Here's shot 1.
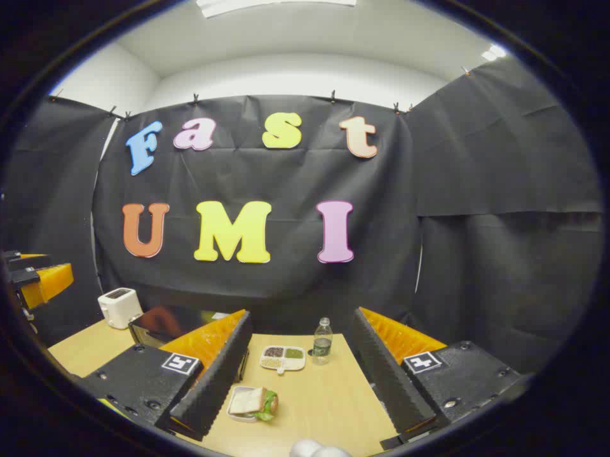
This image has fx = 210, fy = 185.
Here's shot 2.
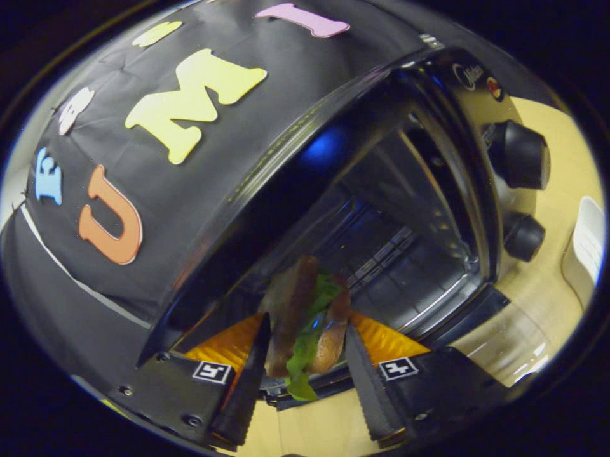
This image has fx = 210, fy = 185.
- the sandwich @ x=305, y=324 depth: 11.3 cm.
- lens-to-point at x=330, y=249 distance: 42.8 cm.
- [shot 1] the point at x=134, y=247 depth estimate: 81.3 cm.
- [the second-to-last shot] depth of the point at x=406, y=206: 93.9 cm.
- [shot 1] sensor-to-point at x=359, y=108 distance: 99.8 cm.
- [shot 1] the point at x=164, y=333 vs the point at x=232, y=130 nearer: The point at x=164, y=333.
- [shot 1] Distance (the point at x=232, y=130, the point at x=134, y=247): 89.1 cm.
